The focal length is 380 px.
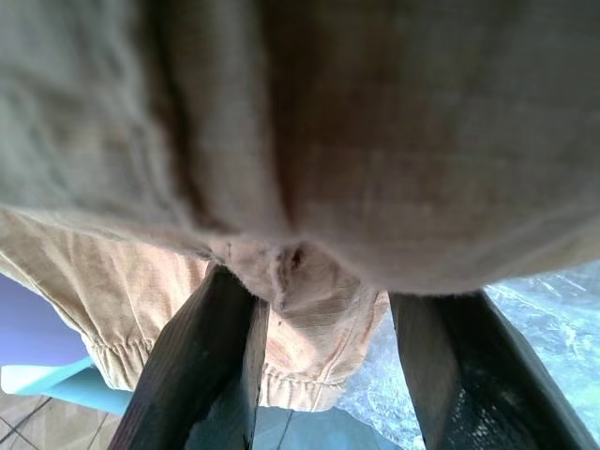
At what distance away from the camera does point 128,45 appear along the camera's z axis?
52 mm

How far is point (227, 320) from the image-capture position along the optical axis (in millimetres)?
64

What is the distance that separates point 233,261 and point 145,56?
0.113 feet

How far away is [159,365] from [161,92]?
4.3 centimetres

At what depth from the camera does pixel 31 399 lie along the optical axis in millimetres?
894

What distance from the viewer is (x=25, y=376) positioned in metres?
0.54

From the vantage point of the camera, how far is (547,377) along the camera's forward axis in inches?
2.42

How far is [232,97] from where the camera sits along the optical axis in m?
0.05

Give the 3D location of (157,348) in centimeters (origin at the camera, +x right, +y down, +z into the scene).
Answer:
(-2.5, 2.3, 6.6)

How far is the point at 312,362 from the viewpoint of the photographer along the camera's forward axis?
127mm

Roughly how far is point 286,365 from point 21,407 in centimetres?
108.6

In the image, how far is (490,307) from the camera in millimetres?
69

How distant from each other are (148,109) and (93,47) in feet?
0.04

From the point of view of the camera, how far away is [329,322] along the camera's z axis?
0.325 feet

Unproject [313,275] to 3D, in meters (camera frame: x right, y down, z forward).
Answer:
(0.003, 0.011, 0.070)

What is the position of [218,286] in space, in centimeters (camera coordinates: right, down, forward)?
(-1.5, 1.2, 6.8)
